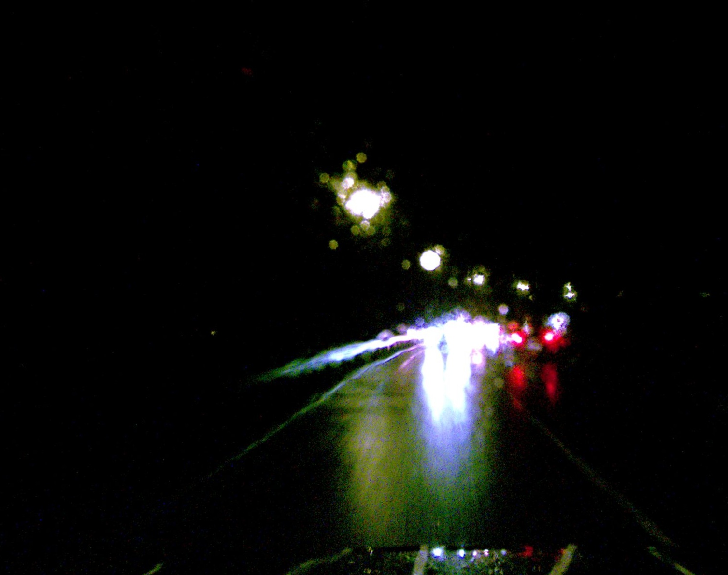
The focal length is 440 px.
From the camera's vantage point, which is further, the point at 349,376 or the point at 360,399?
the point at 349,376

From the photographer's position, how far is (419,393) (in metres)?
9.76

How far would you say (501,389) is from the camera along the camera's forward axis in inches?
389

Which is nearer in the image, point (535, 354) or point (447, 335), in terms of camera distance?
point (535, 354)

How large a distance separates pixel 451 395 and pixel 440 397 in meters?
0.29

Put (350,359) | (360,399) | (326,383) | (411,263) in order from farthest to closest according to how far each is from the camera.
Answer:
1. (411,263)
2. (350,359)
3. (326,383)
4. (360,399)

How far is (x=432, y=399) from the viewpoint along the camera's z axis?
909 cm

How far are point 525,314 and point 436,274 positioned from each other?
92.9ft

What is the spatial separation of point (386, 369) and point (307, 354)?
504 inches

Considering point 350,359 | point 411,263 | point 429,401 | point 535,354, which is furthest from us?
point 411,263

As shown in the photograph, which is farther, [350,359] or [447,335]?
[447,335]

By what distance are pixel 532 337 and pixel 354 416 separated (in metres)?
9.70

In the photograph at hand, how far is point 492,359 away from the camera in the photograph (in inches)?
675

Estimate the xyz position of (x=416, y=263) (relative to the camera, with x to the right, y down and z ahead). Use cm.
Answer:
(519, -236, 4360)

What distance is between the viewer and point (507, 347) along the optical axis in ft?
50.9

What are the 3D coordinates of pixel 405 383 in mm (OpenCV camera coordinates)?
(1118, 2610, 11785)

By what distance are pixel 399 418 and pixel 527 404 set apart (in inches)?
105

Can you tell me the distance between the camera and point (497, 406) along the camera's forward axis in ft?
26.5

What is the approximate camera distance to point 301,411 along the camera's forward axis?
326 inches

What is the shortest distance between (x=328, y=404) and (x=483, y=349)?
15.7 metres

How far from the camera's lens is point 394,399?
9323 mm

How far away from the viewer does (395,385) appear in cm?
1139

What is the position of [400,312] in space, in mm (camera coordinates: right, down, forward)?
(4833, 3271, 57675)
